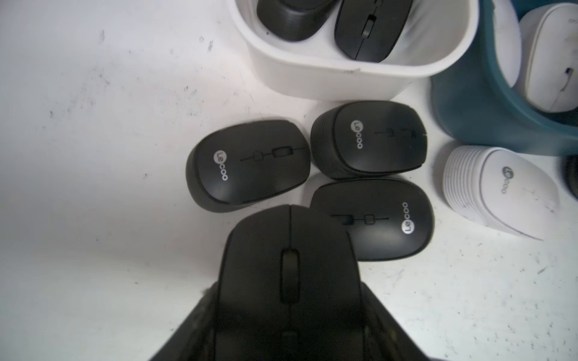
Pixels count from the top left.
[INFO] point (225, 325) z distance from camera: 7.1 cm.
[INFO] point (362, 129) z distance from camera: 15.1 cm.
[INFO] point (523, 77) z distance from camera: 18.0 cm.
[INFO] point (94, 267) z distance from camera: 15.8 cm.
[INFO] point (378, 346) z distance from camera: 7.1 cm.
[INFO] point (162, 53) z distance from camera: 18.6 cm.
